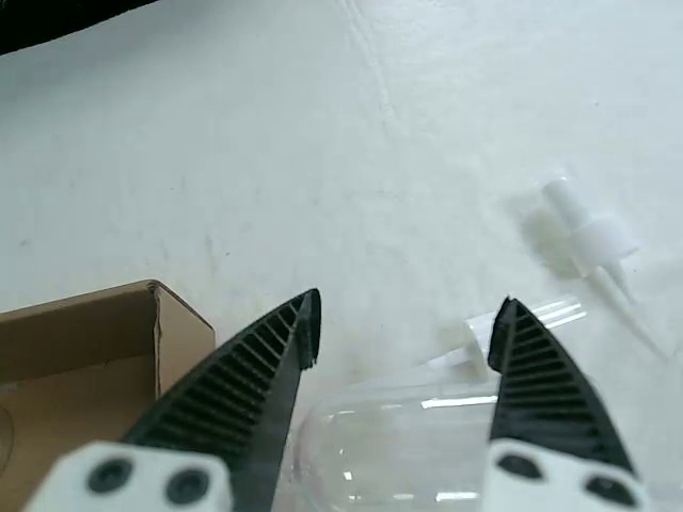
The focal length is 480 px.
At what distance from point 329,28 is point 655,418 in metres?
0.29

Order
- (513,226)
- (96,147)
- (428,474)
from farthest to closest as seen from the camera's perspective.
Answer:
(96,147), (513,226), (428,474)

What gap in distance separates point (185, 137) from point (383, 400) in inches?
7.84

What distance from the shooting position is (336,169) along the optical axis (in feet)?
0.85

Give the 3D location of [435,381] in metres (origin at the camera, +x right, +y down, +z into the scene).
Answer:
(0.034, 0.051, 0.195)

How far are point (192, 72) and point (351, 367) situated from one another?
0.23 meters

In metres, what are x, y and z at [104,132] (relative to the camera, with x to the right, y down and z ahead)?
(-0.157, -0.079, 0.307)

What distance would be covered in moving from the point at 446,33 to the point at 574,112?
99mm

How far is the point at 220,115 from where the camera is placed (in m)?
0.30

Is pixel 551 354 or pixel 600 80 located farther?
pixel 600 80

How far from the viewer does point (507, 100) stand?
26.6 cm

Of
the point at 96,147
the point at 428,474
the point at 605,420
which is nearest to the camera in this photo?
the point at 605,420

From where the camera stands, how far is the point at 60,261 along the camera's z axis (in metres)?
0.26

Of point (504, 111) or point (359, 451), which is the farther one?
point (504, 111)

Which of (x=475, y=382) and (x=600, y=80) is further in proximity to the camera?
(x=600, y=80)

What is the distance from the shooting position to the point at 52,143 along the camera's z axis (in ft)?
1.02

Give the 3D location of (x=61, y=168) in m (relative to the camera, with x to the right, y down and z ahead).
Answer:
(-0.178, -0.054, 0.297)

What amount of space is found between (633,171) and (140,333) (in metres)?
0.23

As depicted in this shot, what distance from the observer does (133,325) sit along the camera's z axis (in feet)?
0.63

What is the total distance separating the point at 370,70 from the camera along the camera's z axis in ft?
0.97

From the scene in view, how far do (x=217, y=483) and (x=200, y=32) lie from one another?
348 mm

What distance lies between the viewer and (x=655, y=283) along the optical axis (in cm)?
20.1

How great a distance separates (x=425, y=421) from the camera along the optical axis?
0.615 feet
